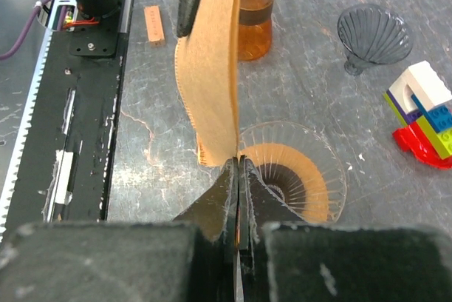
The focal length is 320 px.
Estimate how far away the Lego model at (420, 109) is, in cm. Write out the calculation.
True size ~ 14.4 cm
Edge pixels: (406, 69), (441, 168)
Size in the image = sqrt((441 - 406)**2 + (168 - 69)**2) = 105 px
Distance from the camera = focal length * true size / size in the image = 320 * 14.4 / 105 = 43.9 cm
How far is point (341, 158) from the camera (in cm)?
46.1
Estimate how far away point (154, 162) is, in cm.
44.0
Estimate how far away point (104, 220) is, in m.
0.404
